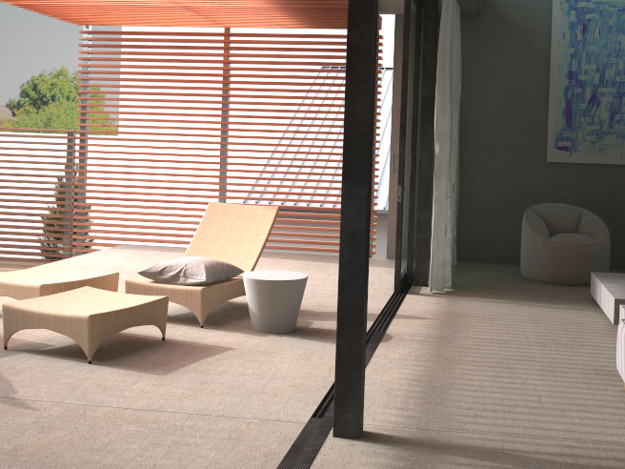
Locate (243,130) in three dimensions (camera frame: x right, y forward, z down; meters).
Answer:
(-0.86, 10.56, -1.31)

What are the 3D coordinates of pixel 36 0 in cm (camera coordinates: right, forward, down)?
(-292, 892, -248)

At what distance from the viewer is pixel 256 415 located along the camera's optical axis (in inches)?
169

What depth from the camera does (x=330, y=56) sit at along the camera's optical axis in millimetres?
10243

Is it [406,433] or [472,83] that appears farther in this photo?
[472,83]

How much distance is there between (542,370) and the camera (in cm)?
517

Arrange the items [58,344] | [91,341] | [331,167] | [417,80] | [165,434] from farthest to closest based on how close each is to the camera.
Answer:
[331,167] > [417,80] > [58,344] > [91,341] > [165,434]

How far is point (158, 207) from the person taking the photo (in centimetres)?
1088

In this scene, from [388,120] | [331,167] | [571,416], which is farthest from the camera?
[388,120]

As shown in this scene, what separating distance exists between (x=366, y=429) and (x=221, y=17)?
6.61 metres

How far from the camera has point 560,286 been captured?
8.40 m

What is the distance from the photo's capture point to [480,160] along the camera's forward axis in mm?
9933

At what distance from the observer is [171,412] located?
4312mm

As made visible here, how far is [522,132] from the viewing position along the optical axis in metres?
9.80

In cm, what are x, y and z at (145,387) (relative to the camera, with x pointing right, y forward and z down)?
(-90, 472, 82)

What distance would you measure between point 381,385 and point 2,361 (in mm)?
2255

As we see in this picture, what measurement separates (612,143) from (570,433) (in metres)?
6.30

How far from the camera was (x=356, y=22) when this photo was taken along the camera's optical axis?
373 centimetres

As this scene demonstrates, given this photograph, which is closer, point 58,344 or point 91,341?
point 91,341

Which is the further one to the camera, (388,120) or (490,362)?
(388,120)

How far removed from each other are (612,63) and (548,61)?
73 cm

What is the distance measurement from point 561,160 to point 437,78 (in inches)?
111

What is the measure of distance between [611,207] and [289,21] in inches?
171
